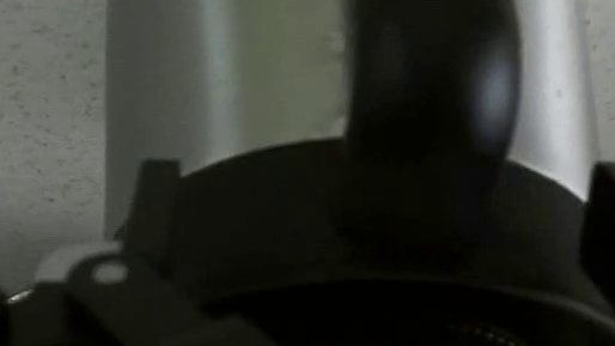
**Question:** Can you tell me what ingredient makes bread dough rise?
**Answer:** Yeast

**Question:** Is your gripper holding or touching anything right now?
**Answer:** I can't tell for sure, because the view is dark and blurry and no clear grip is visible.

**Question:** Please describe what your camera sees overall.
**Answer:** The view is a blurry close-up of a shiny silver object with a thick, dark handle-like part in front of it. A dark, rounded shape fills much of the lower area, and dark parts show at the left and right edges. Behind it all is a pale grey speckled surface.

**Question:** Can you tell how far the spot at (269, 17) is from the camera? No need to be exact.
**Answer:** 8 inches

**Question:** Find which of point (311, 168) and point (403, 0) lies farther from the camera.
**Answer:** point (311, 168)

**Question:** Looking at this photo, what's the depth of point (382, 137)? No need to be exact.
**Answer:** 6 inches

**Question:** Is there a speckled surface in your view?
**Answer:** Yes, there is a pale speckled surface in the background.

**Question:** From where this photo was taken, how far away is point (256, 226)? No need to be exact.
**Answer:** 7 inches

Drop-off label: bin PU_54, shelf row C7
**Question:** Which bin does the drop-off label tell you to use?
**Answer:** The label says to use bin PU_54.

